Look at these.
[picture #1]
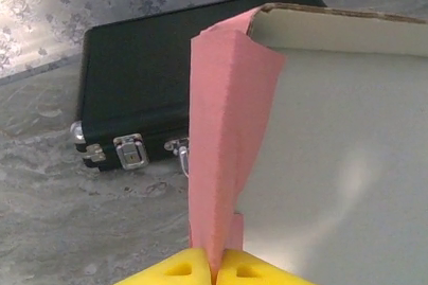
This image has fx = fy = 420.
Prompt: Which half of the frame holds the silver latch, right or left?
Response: Left

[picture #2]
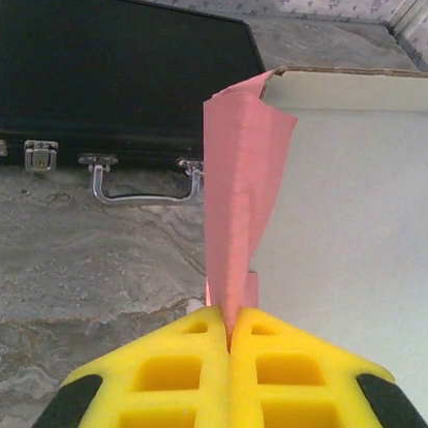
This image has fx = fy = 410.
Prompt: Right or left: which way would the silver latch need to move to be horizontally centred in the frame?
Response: Right

